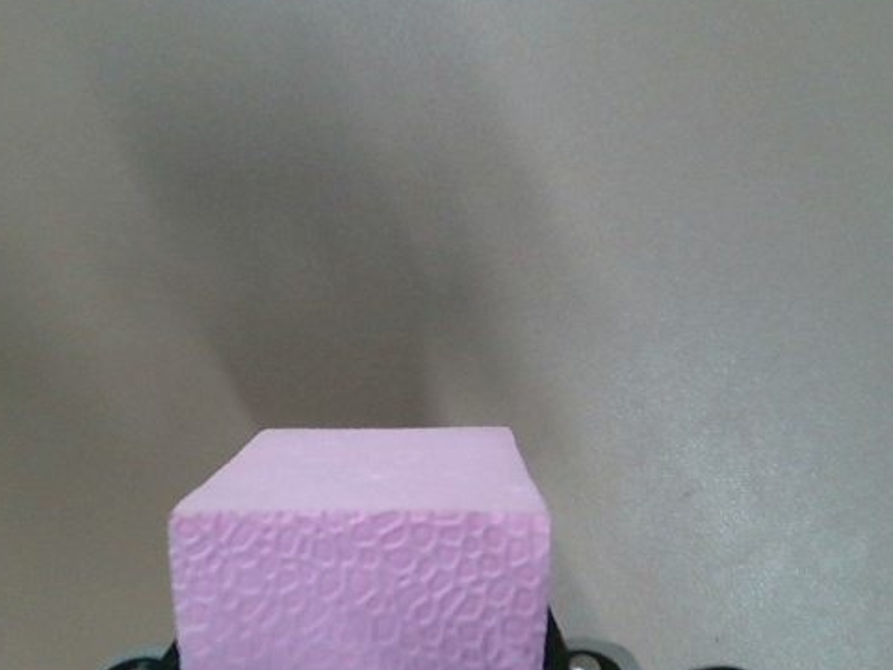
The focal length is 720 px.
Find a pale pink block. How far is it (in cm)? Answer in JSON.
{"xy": [359, 570], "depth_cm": 10.7}
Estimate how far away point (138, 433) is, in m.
0.271
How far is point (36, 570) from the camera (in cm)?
28.1
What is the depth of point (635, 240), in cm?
23.9
